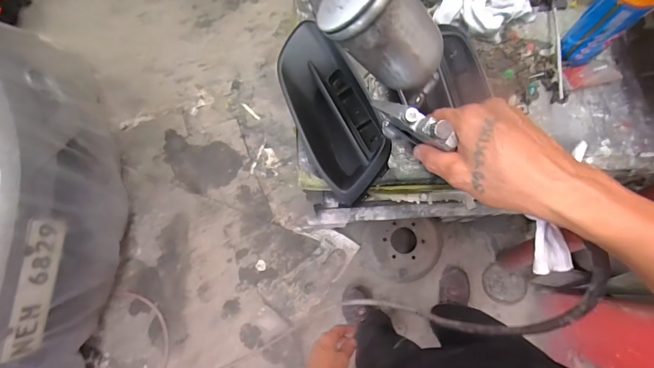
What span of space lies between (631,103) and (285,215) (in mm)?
1070

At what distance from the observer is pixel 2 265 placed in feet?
2.767

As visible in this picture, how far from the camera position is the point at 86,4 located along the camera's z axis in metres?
1.539

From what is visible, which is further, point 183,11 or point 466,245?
point 183,11

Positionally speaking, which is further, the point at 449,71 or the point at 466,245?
the point at 466,245

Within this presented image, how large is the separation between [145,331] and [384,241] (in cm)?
99.9

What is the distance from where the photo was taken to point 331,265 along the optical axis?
1291mm

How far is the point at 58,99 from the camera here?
1.144 m

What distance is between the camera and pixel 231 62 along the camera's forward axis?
1.472 m

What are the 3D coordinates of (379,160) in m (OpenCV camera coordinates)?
(0.081, -0.037, 0.522)

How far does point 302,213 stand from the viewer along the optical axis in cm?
134.5

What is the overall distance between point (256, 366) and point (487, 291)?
90.2 cm

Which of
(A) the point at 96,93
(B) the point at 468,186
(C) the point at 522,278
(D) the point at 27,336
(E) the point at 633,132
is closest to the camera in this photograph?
(B) the point at 468,186

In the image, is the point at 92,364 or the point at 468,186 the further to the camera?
the point at 92,364

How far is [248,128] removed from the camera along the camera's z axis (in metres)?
1.413

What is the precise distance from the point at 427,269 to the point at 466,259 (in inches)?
6.25

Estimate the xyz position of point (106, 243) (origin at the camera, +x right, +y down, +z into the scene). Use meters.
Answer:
(-0.753, 0.202, 1.142)

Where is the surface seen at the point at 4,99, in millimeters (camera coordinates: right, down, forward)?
(-888, -234, 920)

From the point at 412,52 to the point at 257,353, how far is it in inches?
50.23

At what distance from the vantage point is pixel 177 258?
1.343 m

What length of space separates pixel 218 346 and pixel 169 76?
3.809 feet

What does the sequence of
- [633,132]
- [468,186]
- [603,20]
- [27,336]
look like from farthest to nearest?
[27,336]
[633,132]
[603,20]
[468,186]

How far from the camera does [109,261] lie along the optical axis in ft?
3.807
